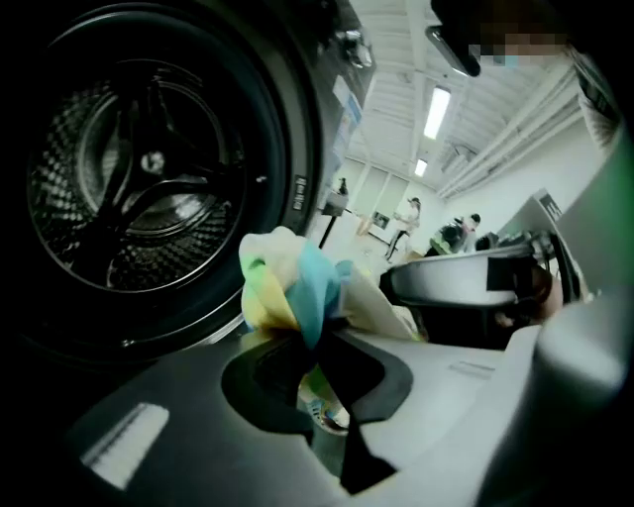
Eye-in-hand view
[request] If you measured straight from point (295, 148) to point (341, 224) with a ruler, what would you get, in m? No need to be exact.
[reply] I'd say 3.10 m.
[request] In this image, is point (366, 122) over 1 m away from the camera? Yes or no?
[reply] Yes
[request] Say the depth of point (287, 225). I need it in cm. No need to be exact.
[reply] The camera is 25 cm from point (287, 225).
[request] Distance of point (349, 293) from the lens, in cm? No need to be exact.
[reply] Estimated at 9 cm.
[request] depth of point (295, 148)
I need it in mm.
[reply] It's roughly 169 mm from the lens.
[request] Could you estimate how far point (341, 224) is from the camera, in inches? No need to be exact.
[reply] 125 in from the camera.
